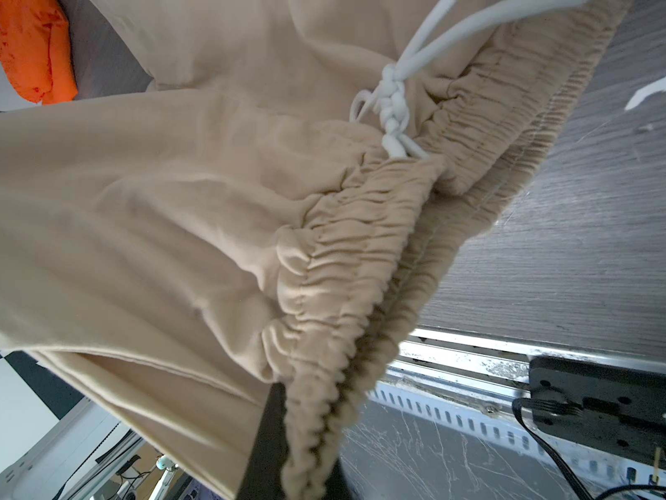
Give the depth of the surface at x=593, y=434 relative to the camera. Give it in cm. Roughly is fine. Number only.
22
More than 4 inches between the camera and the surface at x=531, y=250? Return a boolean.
True
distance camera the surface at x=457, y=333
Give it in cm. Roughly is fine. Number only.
26
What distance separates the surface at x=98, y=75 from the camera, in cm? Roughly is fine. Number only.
37
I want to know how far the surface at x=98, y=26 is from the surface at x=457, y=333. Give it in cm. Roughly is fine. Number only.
52
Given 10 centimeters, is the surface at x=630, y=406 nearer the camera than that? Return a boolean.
False
